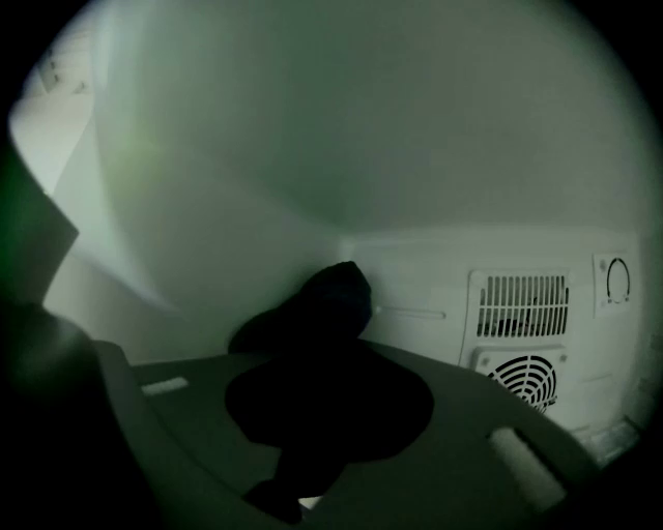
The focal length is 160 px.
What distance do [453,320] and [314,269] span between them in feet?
0.39

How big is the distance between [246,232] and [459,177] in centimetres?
11.9

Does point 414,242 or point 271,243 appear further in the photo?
point 414,242

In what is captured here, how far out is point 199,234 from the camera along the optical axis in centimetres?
6.1

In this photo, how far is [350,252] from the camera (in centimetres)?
15.5

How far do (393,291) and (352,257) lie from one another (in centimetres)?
5.1

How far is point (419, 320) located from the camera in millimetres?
114

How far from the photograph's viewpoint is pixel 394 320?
125 millimetres

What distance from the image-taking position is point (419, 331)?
112 mm

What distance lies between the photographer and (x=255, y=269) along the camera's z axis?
8.8 centimetres

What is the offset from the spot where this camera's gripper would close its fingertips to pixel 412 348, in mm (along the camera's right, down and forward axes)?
(71, 18, 5)

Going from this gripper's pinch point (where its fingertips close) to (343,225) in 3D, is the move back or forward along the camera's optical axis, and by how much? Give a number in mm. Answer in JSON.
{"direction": "forward", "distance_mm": 24}

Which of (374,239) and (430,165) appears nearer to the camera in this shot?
(430,165)

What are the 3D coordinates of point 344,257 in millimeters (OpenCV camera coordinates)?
(9, -5, 157)

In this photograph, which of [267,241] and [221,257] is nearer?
[221,257]

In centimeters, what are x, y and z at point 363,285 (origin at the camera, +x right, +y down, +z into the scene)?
(2.0, 1.7, 11.2)

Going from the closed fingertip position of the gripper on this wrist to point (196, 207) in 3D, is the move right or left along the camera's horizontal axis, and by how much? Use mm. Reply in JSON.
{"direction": "left", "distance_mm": 60}

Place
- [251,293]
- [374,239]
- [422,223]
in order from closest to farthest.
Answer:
1. [251,293]
2. [422,223]
3. [374,239]

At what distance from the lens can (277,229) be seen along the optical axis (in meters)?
0.10

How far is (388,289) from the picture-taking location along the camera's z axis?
13.1 centimetres

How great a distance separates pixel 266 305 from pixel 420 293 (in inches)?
4.56

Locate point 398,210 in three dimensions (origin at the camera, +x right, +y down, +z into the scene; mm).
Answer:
(44, -35, 101)

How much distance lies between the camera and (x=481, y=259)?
0.10 m

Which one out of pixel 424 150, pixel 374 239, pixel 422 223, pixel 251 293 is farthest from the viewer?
pixel 374 239

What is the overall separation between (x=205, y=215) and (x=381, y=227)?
0.12m

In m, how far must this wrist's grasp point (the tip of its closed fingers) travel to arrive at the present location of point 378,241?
0.09

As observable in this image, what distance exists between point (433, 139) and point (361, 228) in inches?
3.61
